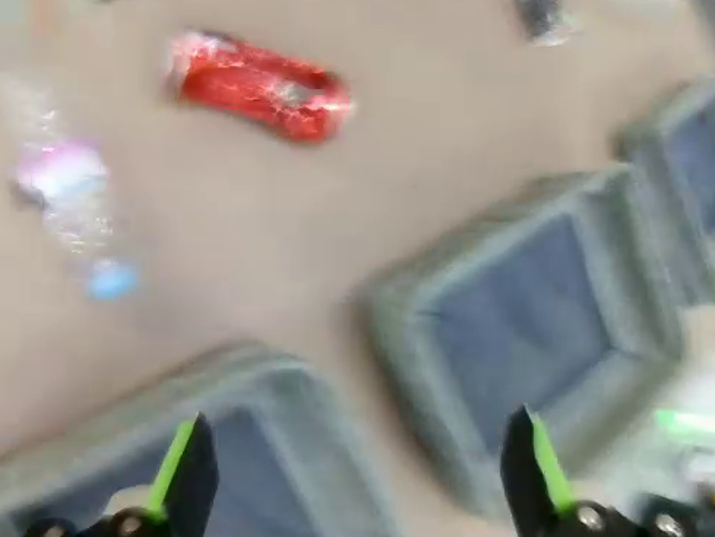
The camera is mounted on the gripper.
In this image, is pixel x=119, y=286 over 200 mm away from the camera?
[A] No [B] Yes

[B]

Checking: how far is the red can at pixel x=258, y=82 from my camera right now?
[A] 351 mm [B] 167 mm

[A]

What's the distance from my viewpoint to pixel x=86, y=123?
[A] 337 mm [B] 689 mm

[A]

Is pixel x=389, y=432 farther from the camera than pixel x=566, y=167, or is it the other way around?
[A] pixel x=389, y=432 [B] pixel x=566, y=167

[B]

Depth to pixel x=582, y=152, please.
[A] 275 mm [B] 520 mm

[B]

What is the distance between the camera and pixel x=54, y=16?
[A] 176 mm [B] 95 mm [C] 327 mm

[C]

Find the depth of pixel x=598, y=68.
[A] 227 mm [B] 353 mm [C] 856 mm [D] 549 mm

[D]

